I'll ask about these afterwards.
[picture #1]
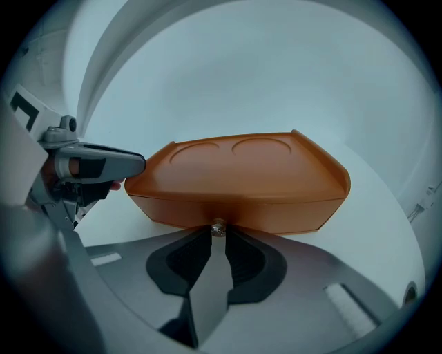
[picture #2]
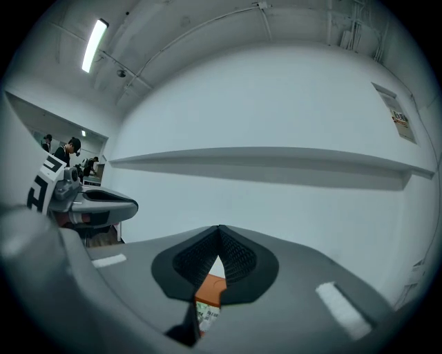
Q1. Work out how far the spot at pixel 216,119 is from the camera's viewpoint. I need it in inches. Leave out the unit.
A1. 24.7

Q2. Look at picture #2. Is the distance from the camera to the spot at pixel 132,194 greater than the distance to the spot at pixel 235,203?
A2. Yes.

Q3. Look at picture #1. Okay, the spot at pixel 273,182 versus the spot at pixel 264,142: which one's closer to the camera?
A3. spot at pixel 273,182

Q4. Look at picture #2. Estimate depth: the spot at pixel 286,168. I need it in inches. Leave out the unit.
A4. 21.8

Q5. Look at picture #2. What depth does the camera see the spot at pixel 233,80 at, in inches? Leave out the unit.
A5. 25.6

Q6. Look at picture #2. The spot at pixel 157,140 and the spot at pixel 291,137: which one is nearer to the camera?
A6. spot at pixel 291,137

